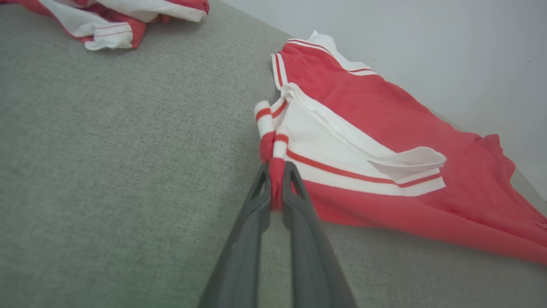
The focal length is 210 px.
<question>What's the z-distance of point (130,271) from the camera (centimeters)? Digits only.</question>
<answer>9.5</answer>
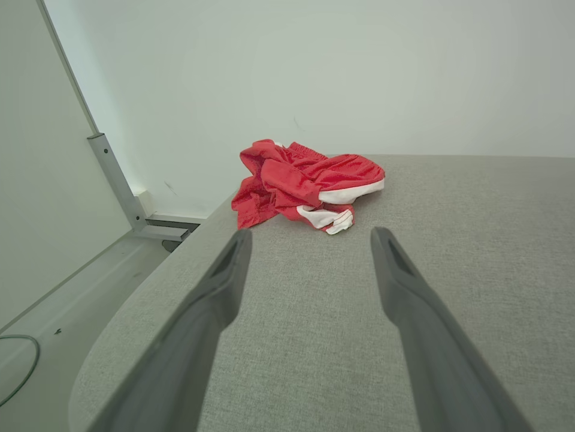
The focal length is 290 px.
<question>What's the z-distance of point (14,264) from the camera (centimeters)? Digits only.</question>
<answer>71.3</answer>
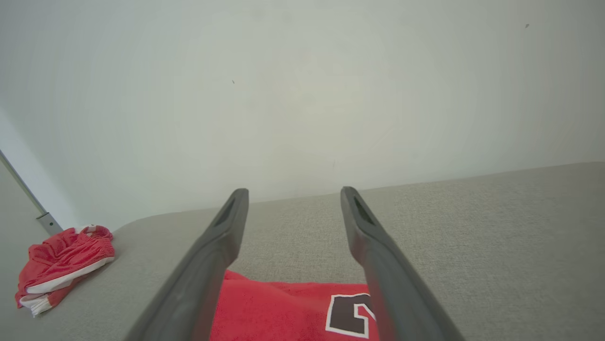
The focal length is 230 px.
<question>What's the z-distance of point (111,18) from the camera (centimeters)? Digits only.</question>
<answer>54.7</answer>
